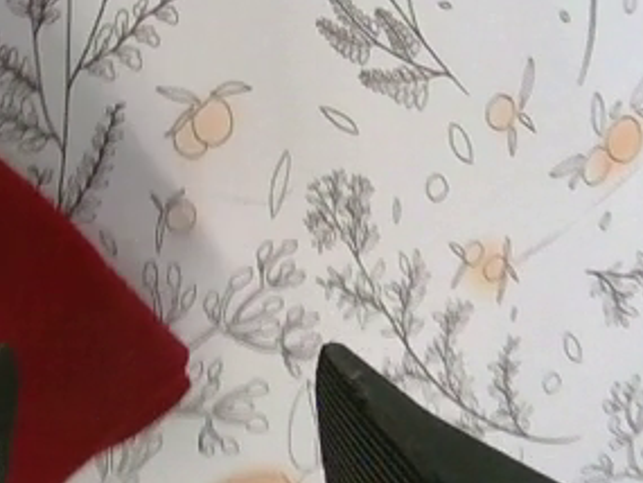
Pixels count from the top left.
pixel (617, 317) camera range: 264 millimeters
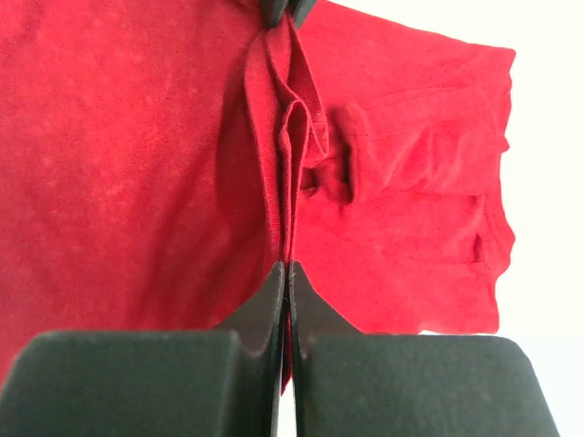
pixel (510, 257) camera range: 361 millimeters
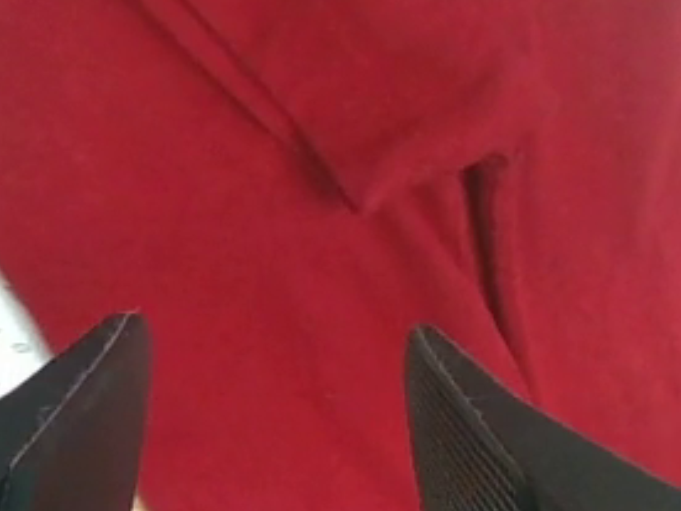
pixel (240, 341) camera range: 269 millimeters
